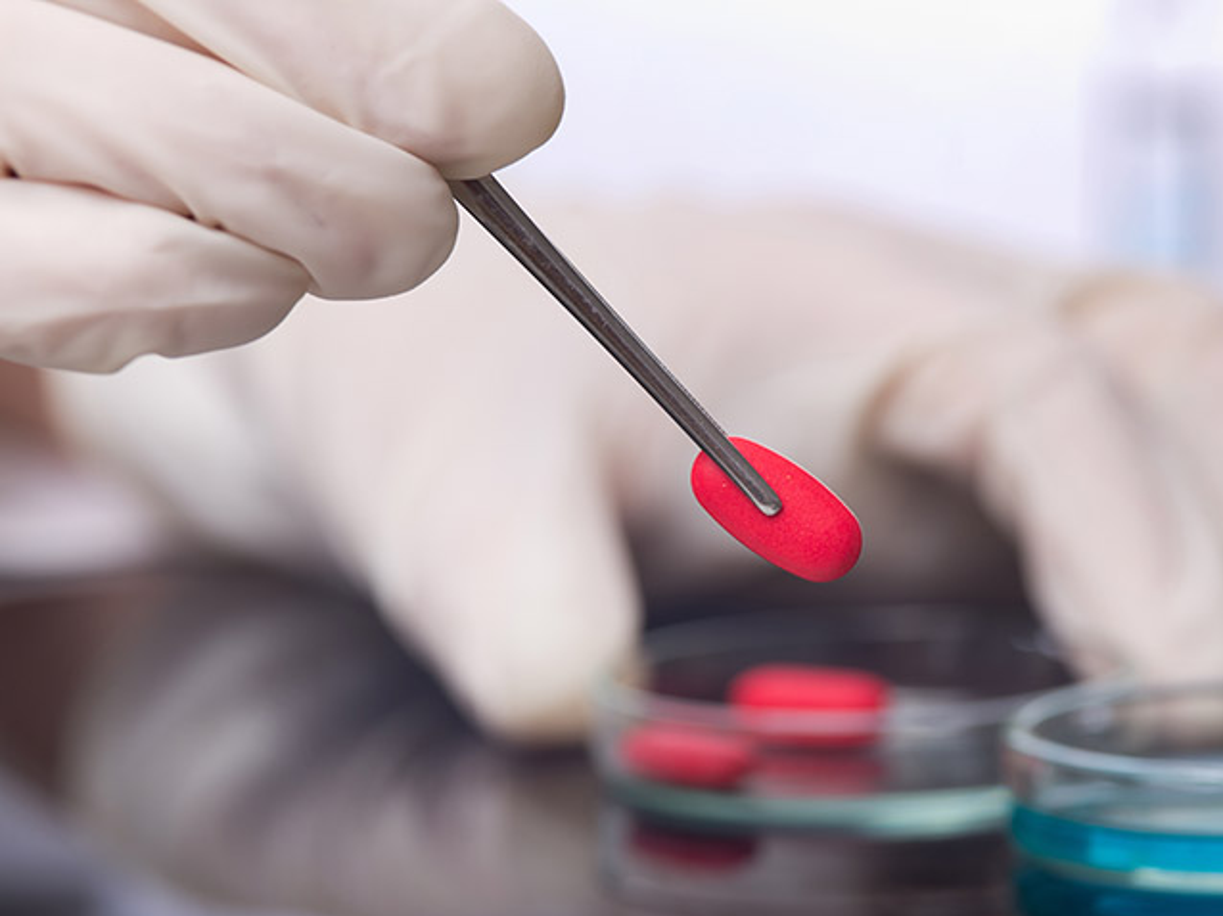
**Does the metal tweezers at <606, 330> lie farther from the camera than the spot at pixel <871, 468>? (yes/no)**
No

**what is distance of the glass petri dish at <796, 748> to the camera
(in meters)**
0.302 meters

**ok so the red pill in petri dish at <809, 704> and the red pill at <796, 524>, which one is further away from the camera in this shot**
The red pill in petri dish

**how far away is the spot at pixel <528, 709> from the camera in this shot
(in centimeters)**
34.0 centimeters

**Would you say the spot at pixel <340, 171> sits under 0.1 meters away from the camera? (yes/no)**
No

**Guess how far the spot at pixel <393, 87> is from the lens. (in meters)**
0.227 meters

